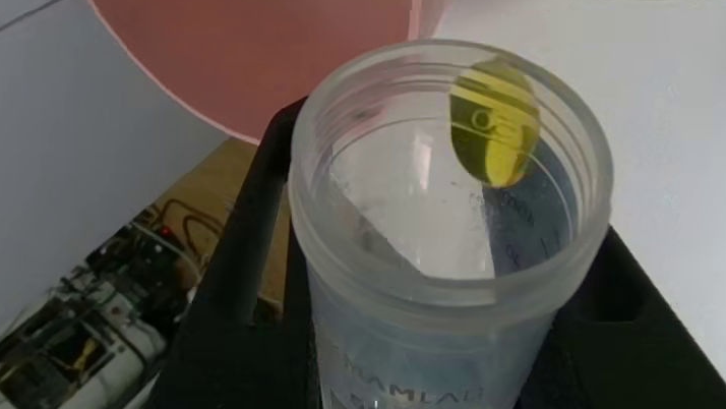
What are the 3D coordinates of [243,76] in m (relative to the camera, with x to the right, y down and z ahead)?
(-0.045, -0.048, 0.241)

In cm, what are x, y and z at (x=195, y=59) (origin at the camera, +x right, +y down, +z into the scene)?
(-6.3, -5.4, 24.1)

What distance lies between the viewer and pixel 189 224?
2.482m

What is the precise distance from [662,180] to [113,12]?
21.1 cm

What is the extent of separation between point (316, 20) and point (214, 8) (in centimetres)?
4.0

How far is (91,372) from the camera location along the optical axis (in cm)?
216.3

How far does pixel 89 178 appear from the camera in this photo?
1.905 feet

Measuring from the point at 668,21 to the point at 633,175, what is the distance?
0.210 feet

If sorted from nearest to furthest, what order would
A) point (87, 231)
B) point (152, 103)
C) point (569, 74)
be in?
1. point (569, 74)
2. point (152, 103)
3. point (87, 231)

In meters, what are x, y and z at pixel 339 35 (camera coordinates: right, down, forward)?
(-0.009, -0.063, 0.241)

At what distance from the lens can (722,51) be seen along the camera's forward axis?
0.202 metres

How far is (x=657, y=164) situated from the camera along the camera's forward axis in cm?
24.0

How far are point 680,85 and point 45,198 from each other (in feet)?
1.606

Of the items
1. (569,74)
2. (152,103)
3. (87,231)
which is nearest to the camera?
(569,74)

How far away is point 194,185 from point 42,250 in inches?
65.45

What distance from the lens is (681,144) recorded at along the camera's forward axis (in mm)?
230

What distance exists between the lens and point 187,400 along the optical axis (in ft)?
0.234

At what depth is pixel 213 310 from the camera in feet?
0.267

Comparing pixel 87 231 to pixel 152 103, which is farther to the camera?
pixel 87 231

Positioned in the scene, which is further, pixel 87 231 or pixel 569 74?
pixel 87 231

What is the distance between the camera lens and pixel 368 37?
232 millimetres

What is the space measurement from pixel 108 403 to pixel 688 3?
2257mm

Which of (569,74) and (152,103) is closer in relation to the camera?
(569,74)
